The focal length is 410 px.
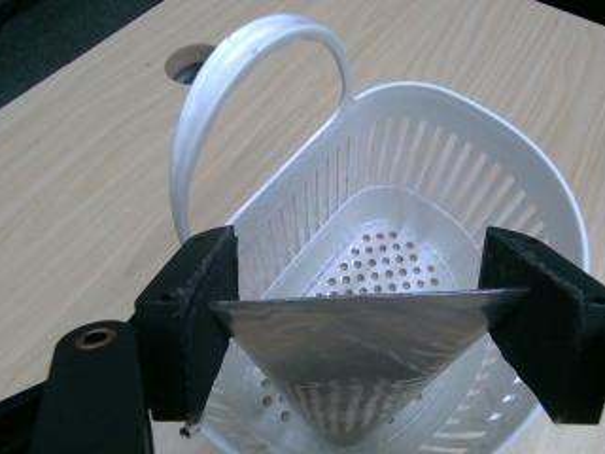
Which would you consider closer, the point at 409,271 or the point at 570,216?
the point at 570,216

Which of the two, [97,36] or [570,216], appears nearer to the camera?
[570,216]

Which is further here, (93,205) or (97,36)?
(97,36)

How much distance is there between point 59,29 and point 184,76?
4.593 feet

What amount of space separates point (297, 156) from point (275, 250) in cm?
4.9

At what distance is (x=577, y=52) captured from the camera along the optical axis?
13.20 inches

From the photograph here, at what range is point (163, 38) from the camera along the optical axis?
355 mm

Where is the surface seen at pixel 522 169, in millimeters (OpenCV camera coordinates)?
(92, -24, 165)

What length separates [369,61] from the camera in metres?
0.335

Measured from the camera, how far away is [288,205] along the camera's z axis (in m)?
0.173

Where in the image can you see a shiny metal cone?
(352,364)

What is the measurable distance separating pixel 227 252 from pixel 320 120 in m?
0.228

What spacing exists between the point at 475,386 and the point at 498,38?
0.994ft

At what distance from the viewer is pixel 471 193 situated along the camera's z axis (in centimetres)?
19.8

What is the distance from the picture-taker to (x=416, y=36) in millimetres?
349

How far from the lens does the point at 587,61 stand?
33.0cm

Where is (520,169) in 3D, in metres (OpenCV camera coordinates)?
(0.091, -0.024, 0.166)

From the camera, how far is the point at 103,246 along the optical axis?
257 millimetres
